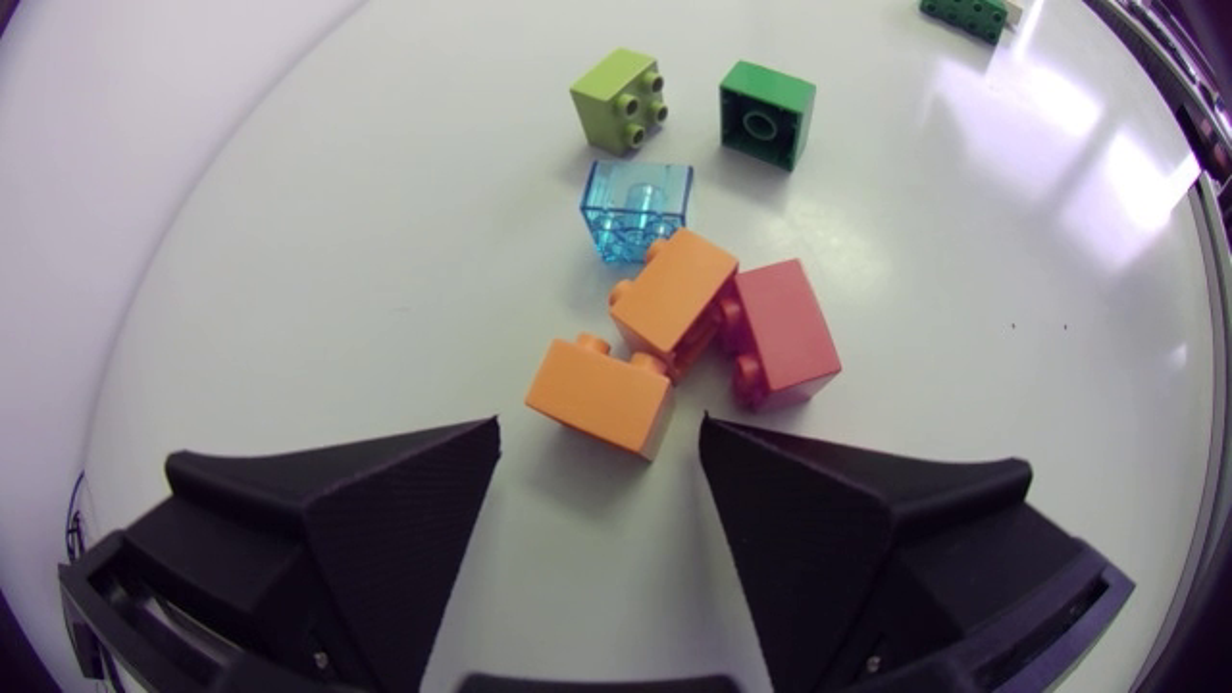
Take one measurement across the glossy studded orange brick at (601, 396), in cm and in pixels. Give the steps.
Actual size: about 2.0 cm
Edges: (585, 434), (618, 358)
Size in pixels = sqrt((618 - 585)^2 + (434 - 358)^2) = 83 px
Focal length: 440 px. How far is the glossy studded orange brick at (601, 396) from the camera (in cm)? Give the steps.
Depth = focal length * actual size / size in pixels = 440 * 2.0 / 83 = 10.6 cm
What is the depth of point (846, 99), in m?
0.157
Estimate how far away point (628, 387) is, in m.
0.101
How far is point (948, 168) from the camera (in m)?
0.133
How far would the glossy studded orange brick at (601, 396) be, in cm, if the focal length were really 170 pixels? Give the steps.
Depth = focal length * actual size / size in pixels = 170 * 2.0 / 83 = 4.1 cm
